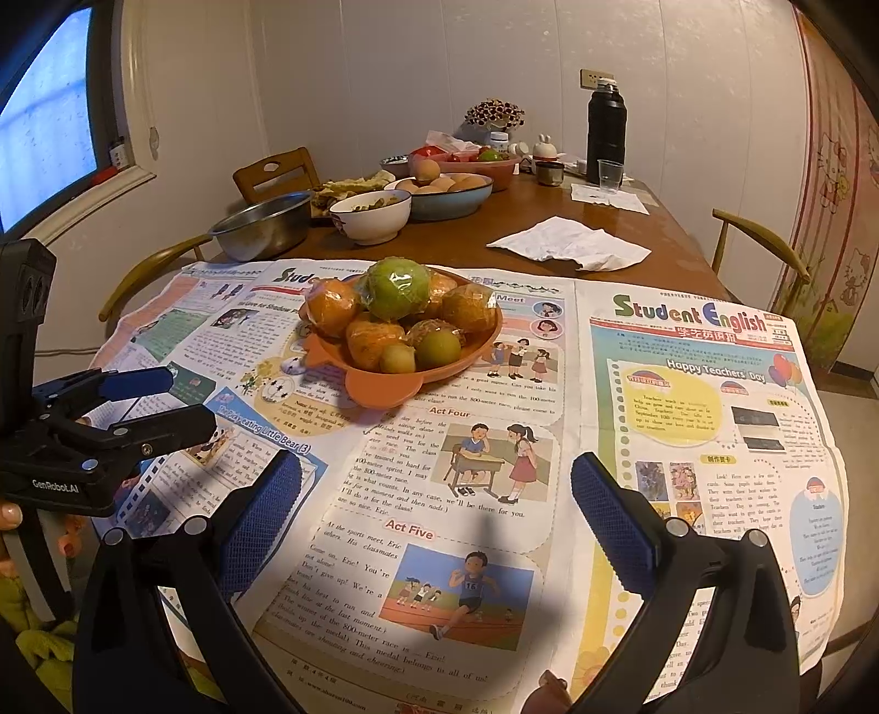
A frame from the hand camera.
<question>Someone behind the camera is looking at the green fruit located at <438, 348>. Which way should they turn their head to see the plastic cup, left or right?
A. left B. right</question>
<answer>B. right</answer>
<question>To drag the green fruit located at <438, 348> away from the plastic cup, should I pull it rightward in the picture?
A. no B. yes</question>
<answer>A. no</answer>
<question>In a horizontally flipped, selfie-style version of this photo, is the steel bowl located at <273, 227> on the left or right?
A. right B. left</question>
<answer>A. right</answer>
